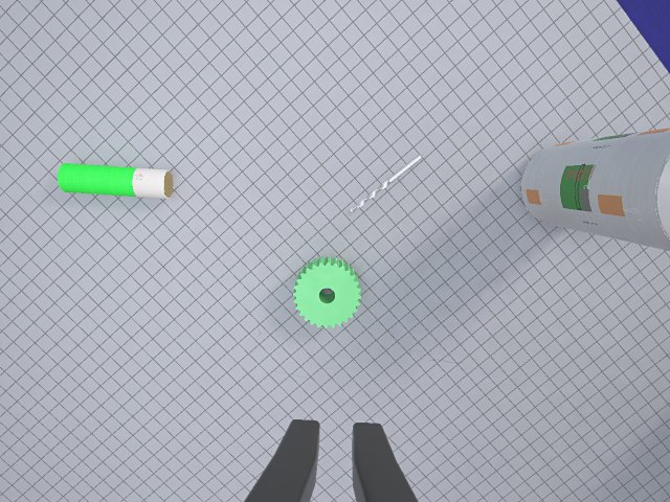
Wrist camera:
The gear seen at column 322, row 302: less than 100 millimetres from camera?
No.

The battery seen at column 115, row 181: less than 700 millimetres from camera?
Yes.

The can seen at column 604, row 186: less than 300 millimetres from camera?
Yes.

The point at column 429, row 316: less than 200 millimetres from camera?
No.

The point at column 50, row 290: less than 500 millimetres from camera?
Yes.

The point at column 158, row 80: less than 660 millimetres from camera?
Yes.

